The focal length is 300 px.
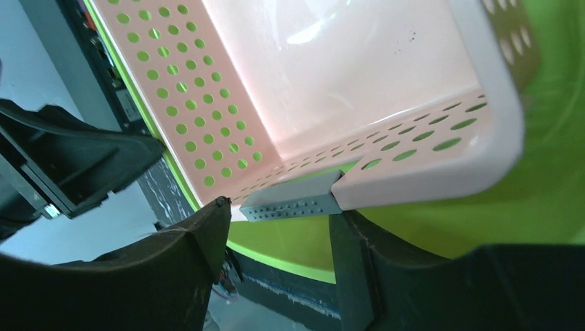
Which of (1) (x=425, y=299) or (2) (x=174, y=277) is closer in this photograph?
(1) (x=425, y=299)

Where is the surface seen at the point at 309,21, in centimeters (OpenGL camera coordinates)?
(1.0, 9.2, -18.7)

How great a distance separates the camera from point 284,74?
22.2 cm

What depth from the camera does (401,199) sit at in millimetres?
93

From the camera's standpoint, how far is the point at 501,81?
0.061 metres

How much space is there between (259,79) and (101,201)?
165mm

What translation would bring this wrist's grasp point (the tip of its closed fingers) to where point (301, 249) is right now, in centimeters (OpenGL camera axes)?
(1.3, -3.0, -2.9)

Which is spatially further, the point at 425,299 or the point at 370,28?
the point at 370,28

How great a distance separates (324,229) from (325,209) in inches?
2.31

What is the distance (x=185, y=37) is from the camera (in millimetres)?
237

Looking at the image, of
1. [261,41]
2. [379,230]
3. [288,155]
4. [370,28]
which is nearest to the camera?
[379,230]

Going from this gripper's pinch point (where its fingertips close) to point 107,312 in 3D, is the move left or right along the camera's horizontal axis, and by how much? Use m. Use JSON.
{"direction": "left", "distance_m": 0.025}

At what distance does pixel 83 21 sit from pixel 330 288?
0.514 metres

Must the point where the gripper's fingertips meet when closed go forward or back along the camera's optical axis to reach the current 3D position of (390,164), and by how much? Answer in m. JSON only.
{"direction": "back", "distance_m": 0.049}

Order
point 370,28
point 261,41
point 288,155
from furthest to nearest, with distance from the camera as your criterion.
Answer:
1. point 288,155
2. point 261,41
3. point 370,28

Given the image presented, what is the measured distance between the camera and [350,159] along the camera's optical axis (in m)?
0.146

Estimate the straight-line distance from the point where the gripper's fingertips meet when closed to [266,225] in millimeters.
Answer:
63

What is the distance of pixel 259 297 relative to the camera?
477mm

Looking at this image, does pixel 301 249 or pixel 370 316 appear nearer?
pixel 370 316

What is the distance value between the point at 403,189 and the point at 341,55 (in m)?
0.117

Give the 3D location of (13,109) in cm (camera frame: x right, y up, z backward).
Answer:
(-20.4, 4.3, -21.6)

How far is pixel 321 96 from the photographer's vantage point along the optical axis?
205 mm

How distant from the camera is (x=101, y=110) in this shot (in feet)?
1.679

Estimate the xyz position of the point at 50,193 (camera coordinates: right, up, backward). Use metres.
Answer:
(-0.183, -0.019, -0.223)

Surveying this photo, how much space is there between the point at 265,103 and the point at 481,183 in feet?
0.656

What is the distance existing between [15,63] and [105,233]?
0.413 m

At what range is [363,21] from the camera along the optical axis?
0.162 meters
